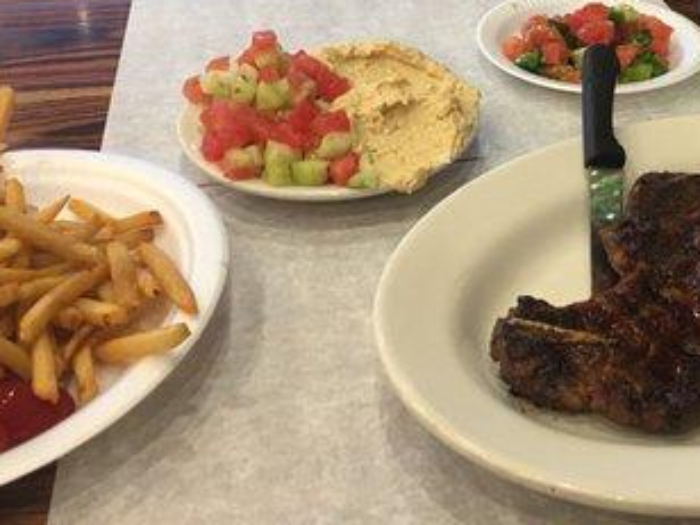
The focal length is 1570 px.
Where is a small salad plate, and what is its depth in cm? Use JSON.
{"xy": [573, 1], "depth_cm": 100.5}
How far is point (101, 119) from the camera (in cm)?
88.7
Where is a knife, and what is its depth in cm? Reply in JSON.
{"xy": [601, 157], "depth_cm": 78.6}
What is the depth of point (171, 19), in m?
1.00
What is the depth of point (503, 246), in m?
0.75
